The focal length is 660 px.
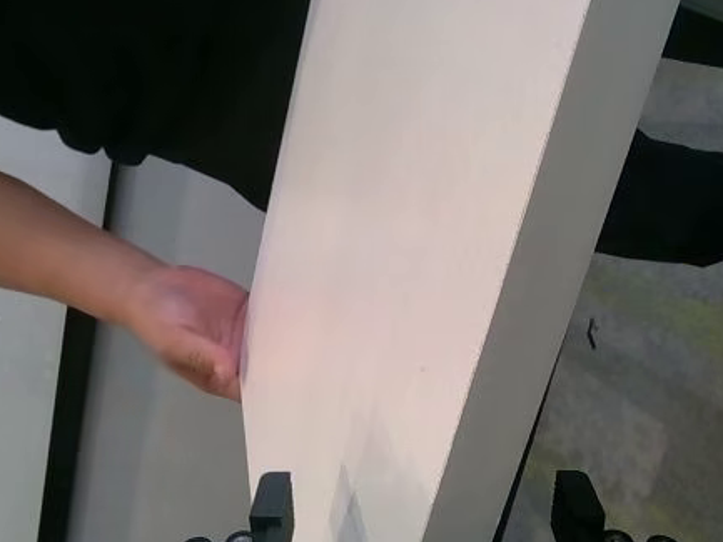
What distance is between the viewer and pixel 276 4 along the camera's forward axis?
0.562 meters

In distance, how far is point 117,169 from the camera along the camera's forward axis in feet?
4.030

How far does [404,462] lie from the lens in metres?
0.147

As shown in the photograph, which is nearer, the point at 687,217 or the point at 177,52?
the point at 177,52

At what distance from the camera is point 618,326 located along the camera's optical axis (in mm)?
1305

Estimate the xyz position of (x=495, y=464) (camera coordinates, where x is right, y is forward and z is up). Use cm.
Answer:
(2.7, 13.0, -4.0)

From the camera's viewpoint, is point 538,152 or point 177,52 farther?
point 177,52

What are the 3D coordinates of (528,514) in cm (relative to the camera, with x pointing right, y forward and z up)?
(39.2, 148.2, -57.2)

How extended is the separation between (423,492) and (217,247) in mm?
1205

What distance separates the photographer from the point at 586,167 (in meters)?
0.119

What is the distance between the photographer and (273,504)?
0.531 feet

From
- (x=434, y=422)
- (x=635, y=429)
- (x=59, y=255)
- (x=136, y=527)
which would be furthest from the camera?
(x=136, y=527)

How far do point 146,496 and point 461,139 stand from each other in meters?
1.410

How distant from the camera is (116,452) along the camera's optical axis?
1.338m

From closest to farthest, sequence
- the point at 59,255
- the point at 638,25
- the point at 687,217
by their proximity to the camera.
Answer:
the point at 638,25 < the point at 59,255 < the point at 687,217

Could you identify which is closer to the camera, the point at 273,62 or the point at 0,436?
the point at 273,62

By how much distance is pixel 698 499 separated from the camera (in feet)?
3.330

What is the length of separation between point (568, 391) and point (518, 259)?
55.26 inches

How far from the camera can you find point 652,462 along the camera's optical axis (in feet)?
3.711

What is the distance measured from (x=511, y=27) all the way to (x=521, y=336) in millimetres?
63

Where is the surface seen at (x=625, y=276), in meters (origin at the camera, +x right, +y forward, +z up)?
(0.535, 1.314, -0.011)

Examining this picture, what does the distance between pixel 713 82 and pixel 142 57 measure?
1046 millimetres

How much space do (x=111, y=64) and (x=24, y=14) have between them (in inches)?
2.64
